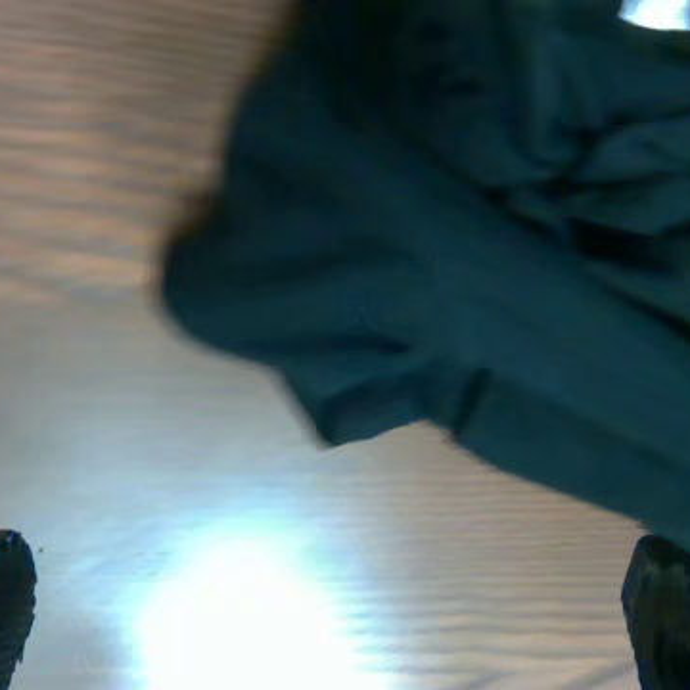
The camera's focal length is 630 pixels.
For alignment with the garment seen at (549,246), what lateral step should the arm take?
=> Right by 10 cm
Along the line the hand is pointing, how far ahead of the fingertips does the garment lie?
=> 20 cm
